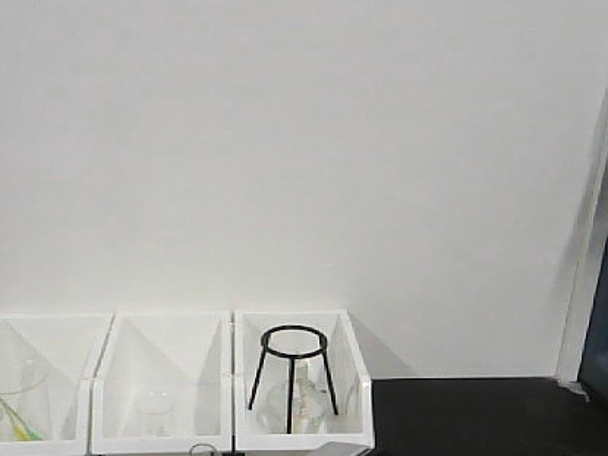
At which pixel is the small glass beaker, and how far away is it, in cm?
(156, 409), 94.5 cm
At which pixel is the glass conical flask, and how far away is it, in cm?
(309, 411), 90.5 cm
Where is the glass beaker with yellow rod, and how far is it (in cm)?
(22, 387), 98.9 cm
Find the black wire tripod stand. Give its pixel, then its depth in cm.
(321, 351), 98.8 cm
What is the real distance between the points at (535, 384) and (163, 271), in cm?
54.8
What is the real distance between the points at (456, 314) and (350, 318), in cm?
14.8
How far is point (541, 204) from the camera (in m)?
0.941
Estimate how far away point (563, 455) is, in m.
0.876
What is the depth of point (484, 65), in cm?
86.7
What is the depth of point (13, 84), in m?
0.855
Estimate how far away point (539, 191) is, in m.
0.934
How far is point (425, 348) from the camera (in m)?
1.011
